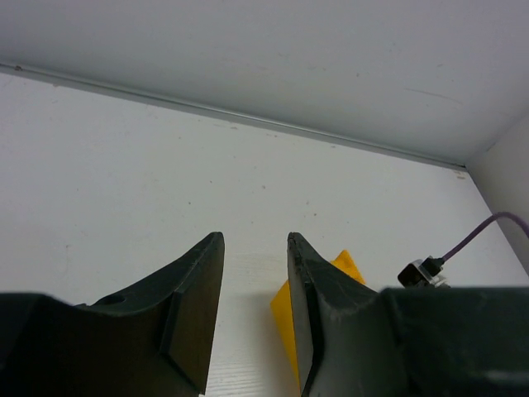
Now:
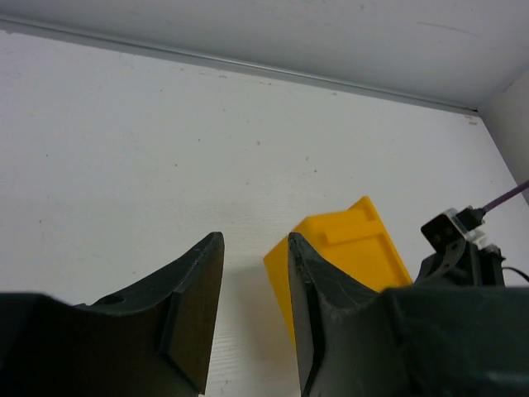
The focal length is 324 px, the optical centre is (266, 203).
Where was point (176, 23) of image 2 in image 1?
[196, 82]
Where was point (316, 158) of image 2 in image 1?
[316, 203]
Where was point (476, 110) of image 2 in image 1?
[464, 166]
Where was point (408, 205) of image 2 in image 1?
[401, 250]
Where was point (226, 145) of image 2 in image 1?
[234, 187]
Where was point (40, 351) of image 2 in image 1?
on the gripper
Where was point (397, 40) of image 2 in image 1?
[389, 102]
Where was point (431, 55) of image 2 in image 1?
[420, 116]
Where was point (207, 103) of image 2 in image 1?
[220, 151]
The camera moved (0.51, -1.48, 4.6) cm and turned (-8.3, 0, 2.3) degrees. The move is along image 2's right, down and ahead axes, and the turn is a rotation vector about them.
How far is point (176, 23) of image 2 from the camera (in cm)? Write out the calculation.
Same point in image 1: (196, 82)
Lens distortion: small
Without the rotation = (196, 82) rotated by (8.3, 0, -2.3) degrees = (185, 28)
Shift in x = 185 - 176 = 9 px, too small to triangulate
Estimated depth ≈ 54.3 cm
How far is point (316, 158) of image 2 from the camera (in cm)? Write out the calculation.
Same point in image 1: (316, 203)
Lens distortion: small
Without the rotation = (316, 203) rotated by (8.3, 0, -2.3) degrees = (316, 154)
Shift in y = 154 - 158 = -4 px, too small to triangulate
Estimated depth ≈ 54.4 cm
